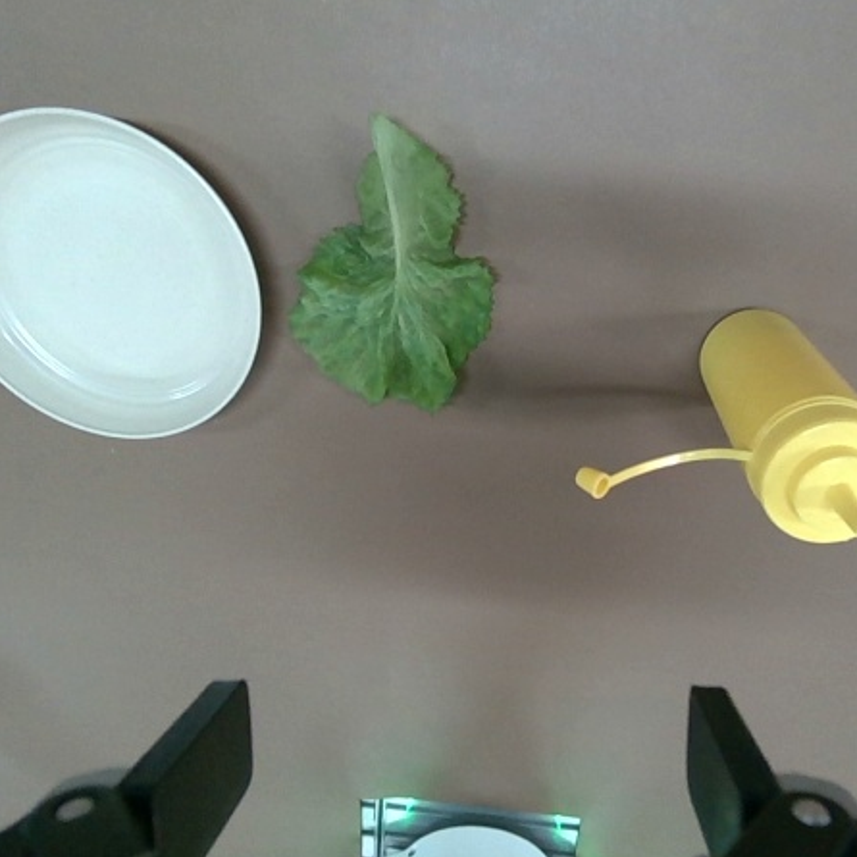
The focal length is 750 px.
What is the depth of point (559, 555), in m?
0.54
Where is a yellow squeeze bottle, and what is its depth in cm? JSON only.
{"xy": [823, 463], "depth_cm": 30.9}
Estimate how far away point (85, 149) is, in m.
0.42
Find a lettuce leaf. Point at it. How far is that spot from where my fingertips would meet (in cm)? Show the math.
Where the fingertips would meet: at (477, 703), depth ≈ 16.4 cm
Lettuce leaf: at (391, 314), depth ≈ 44.7 cm
Ahead = object depth − fingertip depth = 44.7 − 16.4 = 28.3 cm
Right of the fingertips ≈ -7.0 cm
Down from the fingertips ≈ -13.0 cm
Straight-line distance = √(ahead² + right² + down²) = √(28.3² + (-7.0)² + (-13.0)²) = 31.9 cm
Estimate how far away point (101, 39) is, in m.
0.40
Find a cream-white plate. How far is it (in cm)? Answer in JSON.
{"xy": [91, 264], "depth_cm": 45.6}
